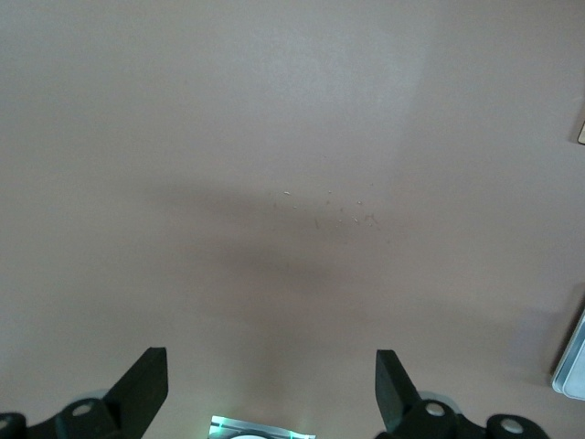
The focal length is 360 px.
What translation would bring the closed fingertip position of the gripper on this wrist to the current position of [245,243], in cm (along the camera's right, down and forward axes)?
(-6.8, -3.1, 39.1)

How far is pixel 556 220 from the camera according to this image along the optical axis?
1.785 feet

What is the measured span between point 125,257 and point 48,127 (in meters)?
0.219

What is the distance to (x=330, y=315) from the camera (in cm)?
58.7

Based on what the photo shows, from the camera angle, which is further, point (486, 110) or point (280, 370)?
point (280, 370)

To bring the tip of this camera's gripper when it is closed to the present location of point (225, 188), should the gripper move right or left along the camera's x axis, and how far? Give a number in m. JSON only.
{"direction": "left", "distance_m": 0.095}

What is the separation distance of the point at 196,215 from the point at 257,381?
0.313 metres

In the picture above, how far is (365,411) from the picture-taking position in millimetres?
636

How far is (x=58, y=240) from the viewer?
0.554 meters

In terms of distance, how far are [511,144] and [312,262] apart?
1.126 feet

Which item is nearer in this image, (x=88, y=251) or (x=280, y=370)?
(x=88, y=251)

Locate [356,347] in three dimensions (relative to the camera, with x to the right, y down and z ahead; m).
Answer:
(0.103, 0.212, 0.603)

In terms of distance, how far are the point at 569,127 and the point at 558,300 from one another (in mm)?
278

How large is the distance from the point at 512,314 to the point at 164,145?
24.29 inches

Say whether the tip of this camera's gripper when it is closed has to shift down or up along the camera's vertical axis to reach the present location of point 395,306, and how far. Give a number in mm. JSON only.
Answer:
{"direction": "down", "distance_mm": 75}

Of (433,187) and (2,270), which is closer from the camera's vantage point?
(433,187)

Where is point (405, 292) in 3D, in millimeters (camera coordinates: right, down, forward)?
(179, 112, 576)

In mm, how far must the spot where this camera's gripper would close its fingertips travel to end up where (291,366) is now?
485

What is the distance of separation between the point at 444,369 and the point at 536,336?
16.2 centimetres

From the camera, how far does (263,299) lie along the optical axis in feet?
1.902

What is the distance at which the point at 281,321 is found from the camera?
0.590 meters

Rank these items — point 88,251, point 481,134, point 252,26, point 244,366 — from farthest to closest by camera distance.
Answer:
point 244,366 → point 88,251 → point 481,134 → point 252,26

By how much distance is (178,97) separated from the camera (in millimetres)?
498

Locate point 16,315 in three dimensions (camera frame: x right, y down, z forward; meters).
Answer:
(-0.467, 0.154, 0.589)

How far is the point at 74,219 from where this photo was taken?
54.5 cm

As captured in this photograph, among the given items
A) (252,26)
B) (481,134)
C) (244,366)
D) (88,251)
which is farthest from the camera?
(244,366)

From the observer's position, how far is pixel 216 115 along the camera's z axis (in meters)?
0.505
